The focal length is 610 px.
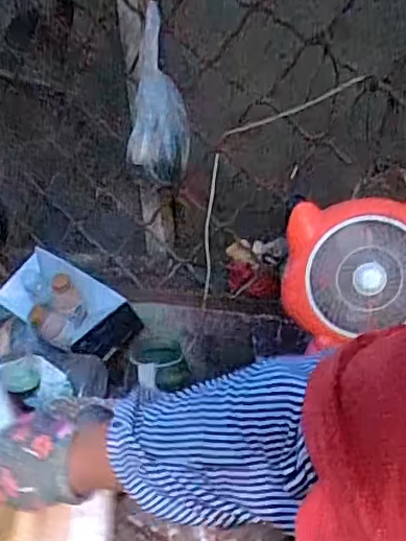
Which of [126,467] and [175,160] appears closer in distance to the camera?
[126,467]

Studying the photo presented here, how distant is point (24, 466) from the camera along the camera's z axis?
0.49 metres

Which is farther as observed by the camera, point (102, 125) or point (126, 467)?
point (102, 125)

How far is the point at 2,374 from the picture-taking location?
123.2 centimetres

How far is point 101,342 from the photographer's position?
1.35 metres

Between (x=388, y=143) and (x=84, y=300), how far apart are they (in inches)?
27.87

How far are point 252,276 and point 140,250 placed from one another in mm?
362

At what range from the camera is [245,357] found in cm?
138.9

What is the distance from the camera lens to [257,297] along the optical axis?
1306mm

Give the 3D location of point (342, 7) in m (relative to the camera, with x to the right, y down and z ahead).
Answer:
(0.252, -0.474, 1.170)

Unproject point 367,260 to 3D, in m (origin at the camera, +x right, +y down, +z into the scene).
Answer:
(0.252, -0.014, 0.966)

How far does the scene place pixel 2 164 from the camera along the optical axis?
5.772ft

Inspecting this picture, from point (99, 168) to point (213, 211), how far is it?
298 mm

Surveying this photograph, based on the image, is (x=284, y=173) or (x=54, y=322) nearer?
(x=284, y=173)

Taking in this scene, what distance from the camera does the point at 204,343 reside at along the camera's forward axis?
1.39m

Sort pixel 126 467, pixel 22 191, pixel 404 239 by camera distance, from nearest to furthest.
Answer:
1. pixel 126 467
2. pixel 404 239
3. pixel 22 191

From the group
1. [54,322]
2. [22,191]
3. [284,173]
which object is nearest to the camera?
[284,173]

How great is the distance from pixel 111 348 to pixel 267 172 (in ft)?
1.69

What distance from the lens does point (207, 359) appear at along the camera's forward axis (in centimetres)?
139.9

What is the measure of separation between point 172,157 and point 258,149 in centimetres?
19.2

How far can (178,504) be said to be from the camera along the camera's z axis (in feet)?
1.50

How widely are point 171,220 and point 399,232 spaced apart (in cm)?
58.7

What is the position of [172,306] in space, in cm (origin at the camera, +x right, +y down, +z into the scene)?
(-6.8, 8.0, 136.4)
